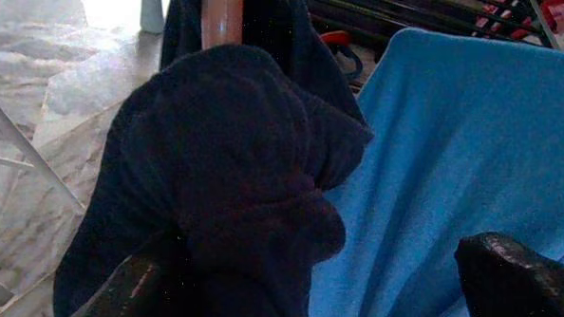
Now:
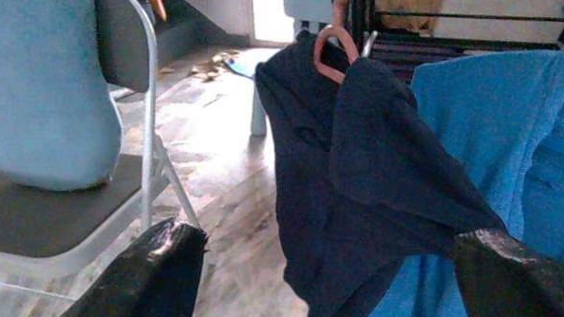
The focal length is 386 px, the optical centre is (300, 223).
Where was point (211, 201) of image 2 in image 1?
[81, 123]
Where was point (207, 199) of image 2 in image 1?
[75, 119]
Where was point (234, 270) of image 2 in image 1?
hidden
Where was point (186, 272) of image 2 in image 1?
on the gripper
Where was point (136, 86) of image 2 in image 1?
out of view
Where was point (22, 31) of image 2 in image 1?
out of view
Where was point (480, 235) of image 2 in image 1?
on the gripper
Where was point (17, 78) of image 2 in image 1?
out of view
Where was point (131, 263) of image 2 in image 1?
on the gripper
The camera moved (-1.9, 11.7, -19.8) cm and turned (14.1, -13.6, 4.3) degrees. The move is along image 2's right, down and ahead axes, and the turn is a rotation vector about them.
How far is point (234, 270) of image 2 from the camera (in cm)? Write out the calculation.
Same point in image 1: hidden, so can't triangulate
Estimated depth ≈ 114.0 cm
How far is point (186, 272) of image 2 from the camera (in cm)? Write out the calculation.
Same point in image 1: it moves with the camera, so can't triangulate
Estimated depth ≈ 8.6 cm
